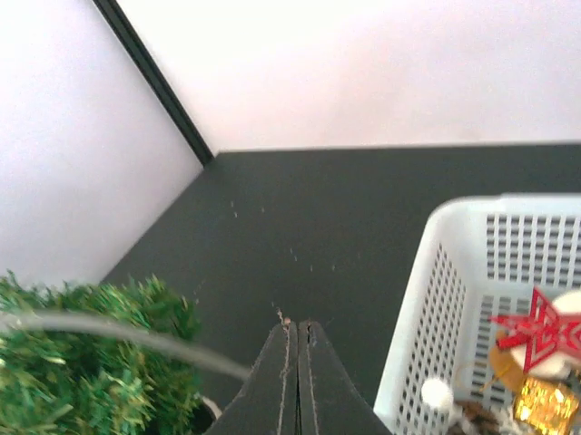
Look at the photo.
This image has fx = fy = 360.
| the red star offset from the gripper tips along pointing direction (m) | 0.169 |
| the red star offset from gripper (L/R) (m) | right: 0.225 |
